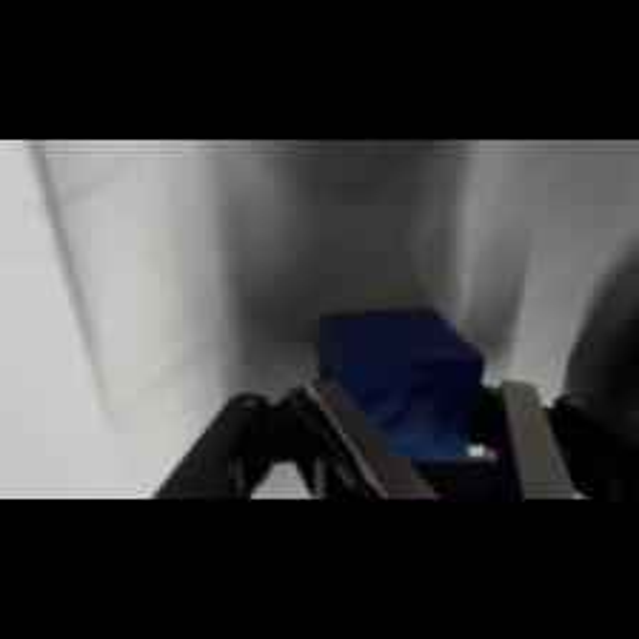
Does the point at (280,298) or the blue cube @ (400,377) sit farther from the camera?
The point at (280,298) is the more distant one.

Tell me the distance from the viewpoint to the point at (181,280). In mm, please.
Around 158 mm.

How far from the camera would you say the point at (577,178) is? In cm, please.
Close to 14.5 cm.

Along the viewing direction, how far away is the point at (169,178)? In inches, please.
Maybe 5.6 in.

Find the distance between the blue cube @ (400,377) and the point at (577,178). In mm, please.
Best guess: 117 mm.

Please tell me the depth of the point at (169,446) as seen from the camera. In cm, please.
It's roughly 18.9 cm from the lens.

